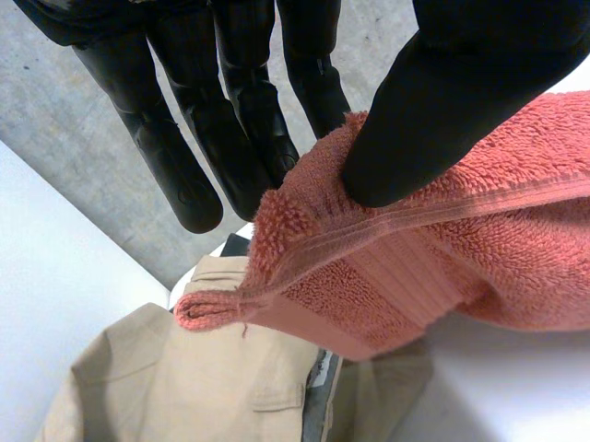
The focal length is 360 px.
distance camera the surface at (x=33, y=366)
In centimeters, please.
47.4 centimeters
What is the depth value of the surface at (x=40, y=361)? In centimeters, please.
48.4 centimeters
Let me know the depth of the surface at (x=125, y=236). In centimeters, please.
75.1 centimeters
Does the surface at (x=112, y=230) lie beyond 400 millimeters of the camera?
yes
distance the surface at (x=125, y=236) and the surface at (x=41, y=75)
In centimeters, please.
32.3 centimeters
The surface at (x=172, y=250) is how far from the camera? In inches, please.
31.0 inches
